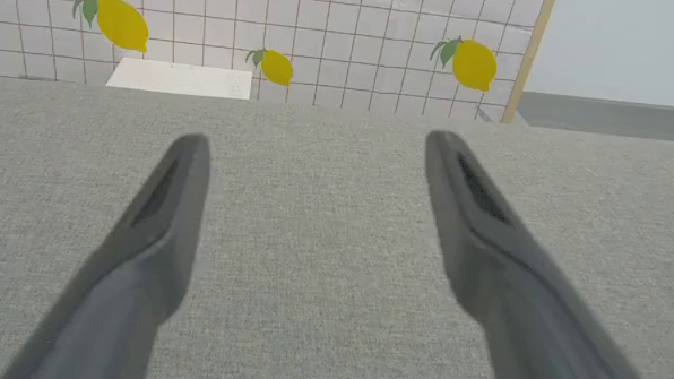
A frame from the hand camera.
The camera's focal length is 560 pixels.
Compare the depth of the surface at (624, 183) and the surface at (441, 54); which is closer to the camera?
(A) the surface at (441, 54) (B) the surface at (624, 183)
B
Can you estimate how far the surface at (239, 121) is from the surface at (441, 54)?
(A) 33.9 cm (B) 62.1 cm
B
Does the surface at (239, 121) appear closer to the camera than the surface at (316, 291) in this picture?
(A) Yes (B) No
B
